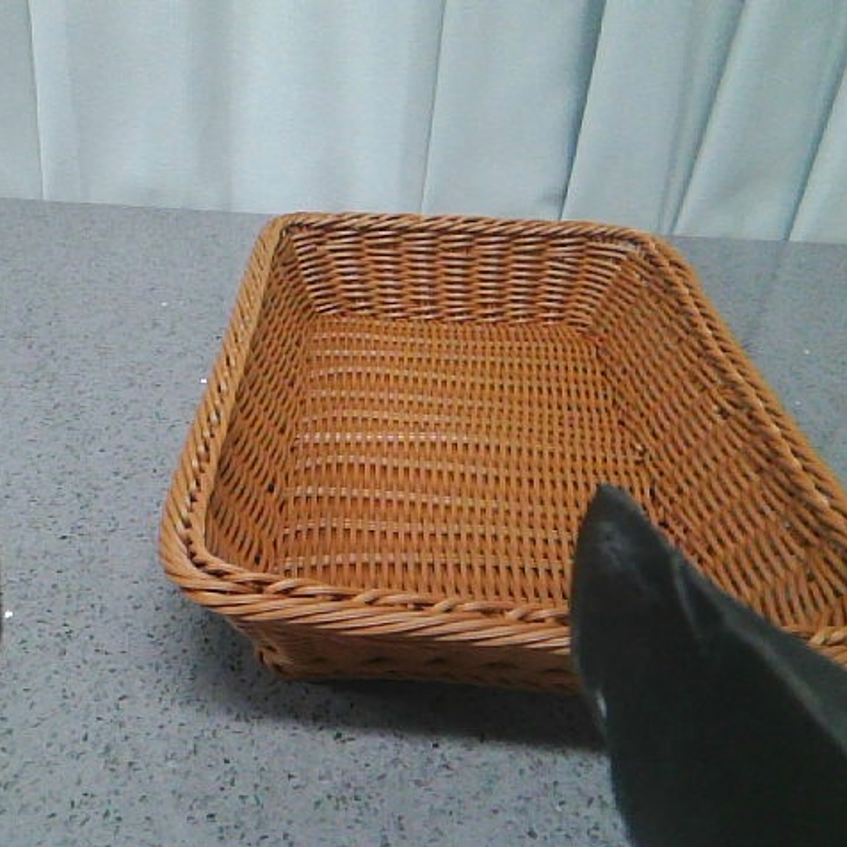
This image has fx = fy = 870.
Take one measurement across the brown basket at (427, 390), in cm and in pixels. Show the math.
Actual size ≈ 24.3 cm
Edge pixels: (190, 439), (824, 466)
Size in the image = √((824 − 190)² + (466 − 439)²) = 635 px
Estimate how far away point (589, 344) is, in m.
0.528
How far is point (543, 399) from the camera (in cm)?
47.6
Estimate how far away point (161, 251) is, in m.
0.661
